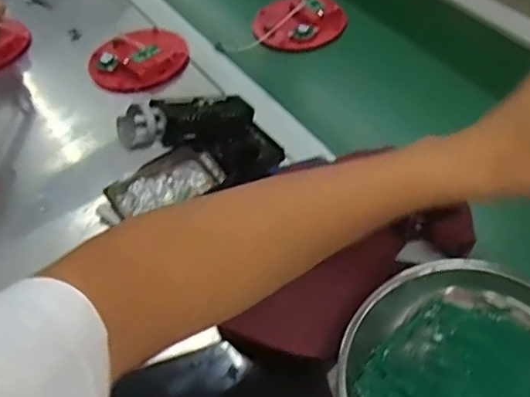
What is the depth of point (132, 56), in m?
0.708
